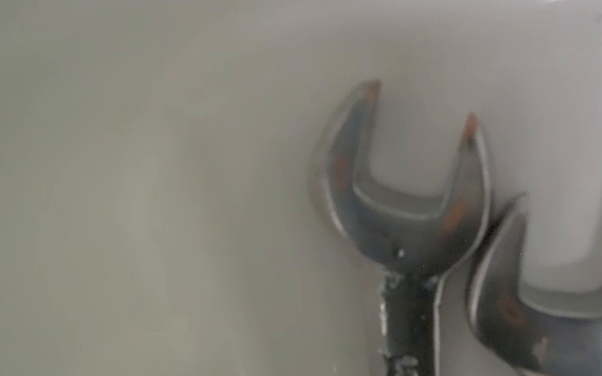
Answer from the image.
**Question:** How far is the spot at pixel (x=536, y=54) from me, looking through this camera?
**Answer:** 5.6 cm

**Question:** How far away does the spot at pixel (x=534, y=156) sit from the point where this was shot?
**Answer:** 5.8 cm

**Question:** how far away is the spot at pixel (x=383, y=319) from the camera in this shot
**Answer:** 7.0 cm

**Question:** What is the direct line distance between the spot at pixel (x=419, y=96) and the spot at pixel (x=536, y=54)?
**Answer:** 1.6 cm

**Question:** how far apart the spot at pixel (x=504, y=331) and the spot at pixel (x=383, y=319)
**Answer:** 1.9 cm

